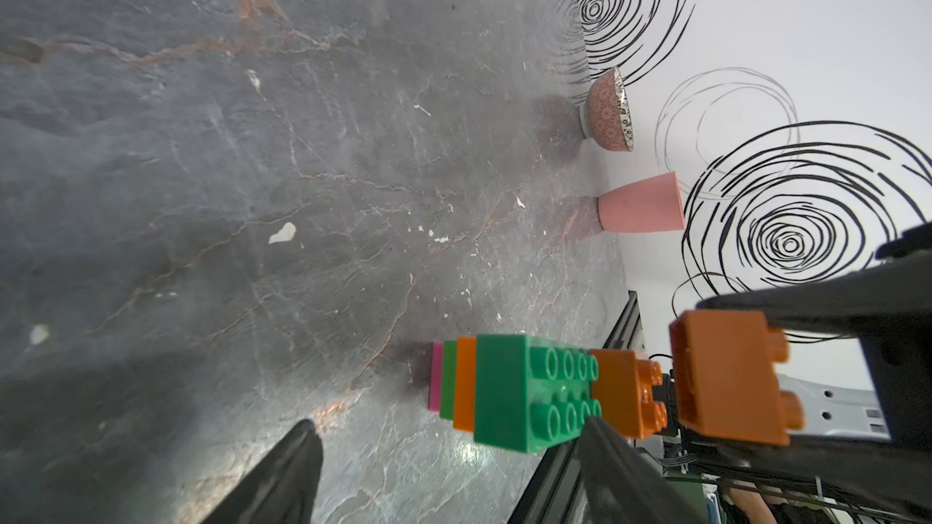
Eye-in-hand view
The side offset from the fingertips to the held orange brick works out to 0.078 meters to the right.
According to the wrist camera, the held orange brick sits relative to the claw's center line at 0.008 meters up.
